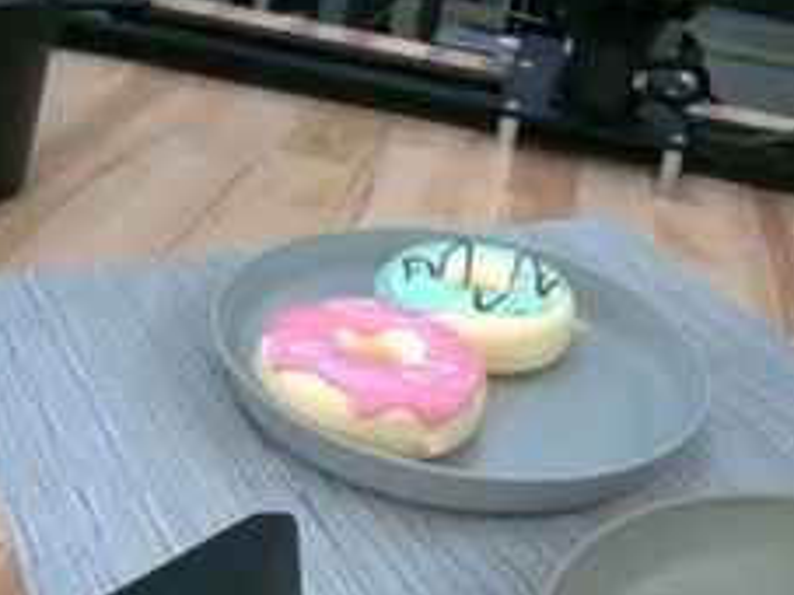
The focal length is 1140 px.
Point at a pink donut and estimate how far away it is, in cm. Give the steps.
Pixel: (365, 365)
Edges: (263, 335), (482, 408)
Apparent size = √((482 − 263)² + (408 − 335)²) = 231 px
Actual size ≈ 8.1 cm
Distance from the camera = focal length × actual size / apparent size = 1140 × 8.1 / 231 = 40.0 cm
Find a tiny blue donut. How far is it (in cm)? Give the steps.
Pixel: (473, 285)
Edges: (414, 246), (564, 348)
Apparent size = √((564 − 414)² + (348 − 246)²) = 181 px
Actual size ≈ 7.8 cm
Distance from the camera = focal length × actual size / apparent size = 1140 × 7.8 / 181 = 49.1 cm
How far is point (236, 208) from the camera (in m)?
0.568
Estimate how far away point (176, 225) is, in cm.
54.0
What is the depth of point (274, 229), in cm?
55.5
